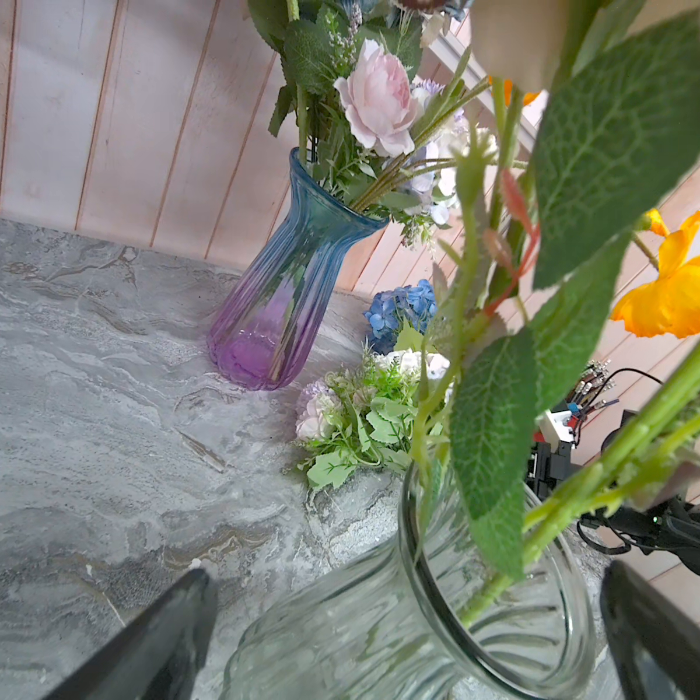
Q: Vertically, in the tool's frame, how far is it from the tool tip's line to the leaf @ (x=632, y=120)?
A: 4 inches up
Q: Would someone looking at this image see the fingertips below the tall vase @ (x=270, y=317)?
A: Yes
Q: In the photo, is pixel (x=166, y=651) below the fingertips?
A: Yes
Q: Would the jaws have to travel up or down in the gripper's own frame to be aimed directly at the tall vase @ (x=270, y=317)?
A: Down
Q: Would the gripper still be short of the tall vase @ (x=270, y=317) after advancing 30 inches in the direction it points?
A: No
